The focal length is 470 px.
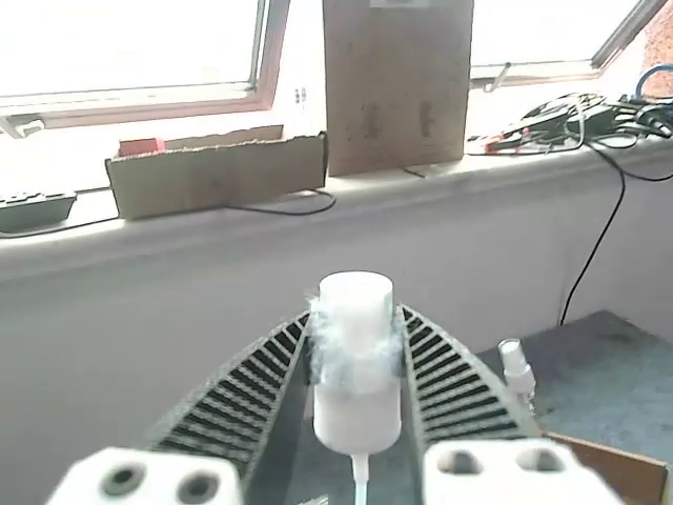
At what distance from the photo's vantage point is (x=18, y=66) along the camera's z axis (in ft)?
2.361

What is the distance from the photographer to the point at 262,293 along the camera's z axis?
1.637 ft

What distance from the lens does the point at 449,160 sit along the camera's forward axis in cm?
58.2

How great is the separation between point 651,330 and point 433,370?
3.152 feet

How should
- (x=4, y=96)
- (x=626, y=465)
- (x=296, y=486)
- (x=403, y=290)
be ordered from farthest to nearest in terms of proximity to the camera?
(x=4, y=96), (x=403, y=290), (x=296, y=486), (x=626, y=465)

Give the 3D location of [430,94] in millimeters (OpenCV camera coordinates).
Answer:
(106, -178, 536)

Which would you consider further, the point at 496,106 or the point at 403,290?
the point at 496,106

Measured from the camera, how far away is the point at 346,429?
12.9cm

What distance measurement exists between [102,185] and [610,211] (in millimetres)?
717

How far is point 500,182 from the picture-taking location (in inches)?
23.36

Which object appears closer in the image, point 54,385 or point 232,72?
point 54,385

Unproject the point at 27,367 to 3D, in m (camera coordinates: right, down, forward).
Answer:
(-0.267, 0.100, 0.412)

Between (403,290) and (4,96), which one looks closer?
(403,290)

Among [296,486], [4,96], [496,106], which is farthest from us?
[496,106]

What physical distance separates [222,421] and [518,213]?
620mm

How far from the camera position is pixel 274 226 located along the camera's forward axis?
46.7 centimetres

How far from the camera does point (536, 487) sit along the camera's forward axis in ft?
0.236

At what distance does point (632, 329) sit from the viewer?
725mm

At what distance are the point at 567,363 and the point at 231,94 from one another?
708 millimetres

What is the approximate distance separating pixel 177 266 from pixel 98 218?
0.261 feet

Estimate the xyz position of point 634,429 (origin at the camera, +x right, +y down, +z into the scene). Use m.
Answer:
(0.326, 0.194, 0.520)

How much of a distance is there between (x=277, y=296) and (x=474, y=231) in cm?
27.8

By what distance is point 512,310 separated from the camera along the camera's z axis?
692 millimetres
